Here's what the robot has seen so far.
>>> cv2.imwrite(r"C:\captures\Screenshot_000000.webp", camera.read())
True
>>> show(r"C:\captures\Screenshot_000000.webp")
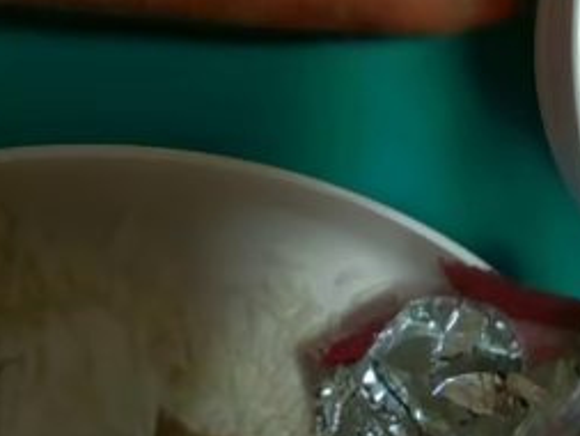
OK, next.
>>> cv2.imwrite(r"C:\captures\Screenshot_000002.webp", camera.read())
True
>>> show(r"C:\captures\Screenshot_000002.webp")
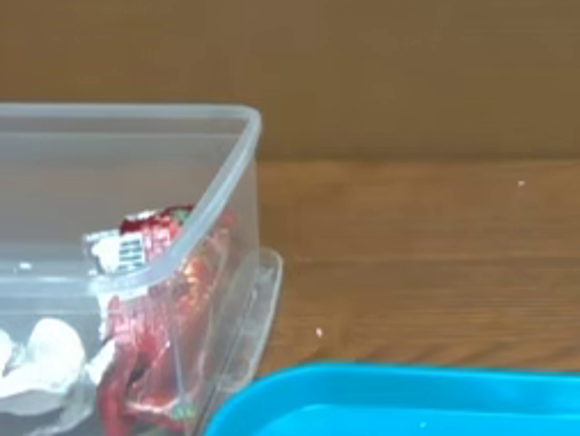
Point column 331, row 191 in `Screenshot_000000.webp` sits 10.8 centimetres from the camera.
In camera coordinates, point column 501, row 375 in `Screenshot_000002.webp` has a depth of 33.9 centimetres.
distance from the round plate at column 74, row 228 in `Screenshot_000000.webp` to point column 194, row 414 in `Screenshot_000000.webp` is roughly 3.7 centimetres
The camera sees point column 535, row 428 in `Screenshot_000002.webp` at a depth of 32.4 centimetres.
